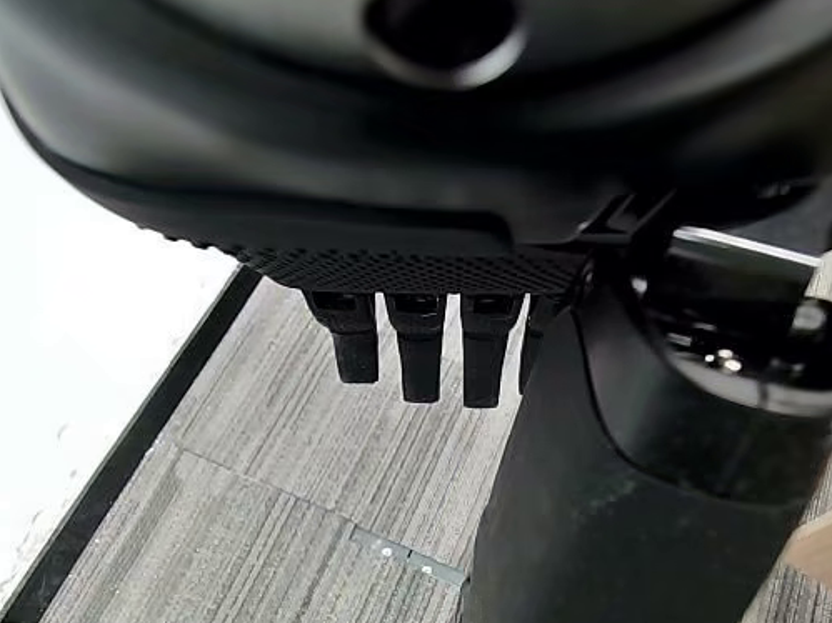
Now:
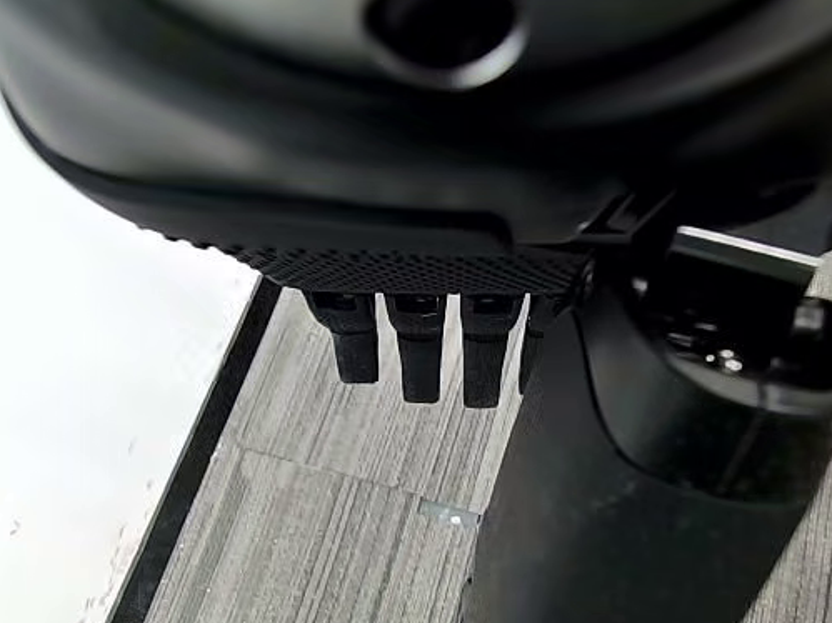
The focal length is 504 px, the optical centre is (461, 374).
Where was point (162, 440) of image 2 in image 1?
[97, 428]
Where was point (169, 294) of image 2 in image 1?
[133, 281]
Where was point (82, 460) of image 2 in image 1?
[8, 437]
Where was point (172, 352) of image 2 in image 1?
[125, 339]
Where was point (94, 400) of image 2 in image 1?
[32, 377]
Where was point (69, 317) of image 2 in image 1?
[22, 289]
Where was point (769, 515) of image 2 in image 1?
on the gripper
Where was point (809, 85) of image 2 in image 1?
on the gripper
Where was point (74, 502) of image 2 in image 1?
out of view
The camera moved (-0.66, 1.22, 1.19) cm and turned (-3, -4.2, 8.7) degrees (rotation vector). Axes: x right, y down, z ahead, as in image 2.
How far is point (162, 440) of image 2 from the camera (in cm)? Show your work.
Match in image 1: (97, 428)
Lens distortion: small
Without the rotation = (97, 428) rotated by (3, 4.2, -8.7) degrees = (162, 448)
Parallax in y = 448 - 440 = 8 px, too small to triangulate
Estimated depth ~ 65.4 cm
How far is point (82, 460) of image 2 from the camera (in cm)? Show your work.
Match in image 1: (8, 437)
Lens distortion: small
Without the rotation = (8, 437) rotated by (3, 4.2, -8.7) degrees = (85, 468)
Parallax in y = 468 - 460 = 8 px, too small to triangulate
Estimated depth ~ 57.9 cm
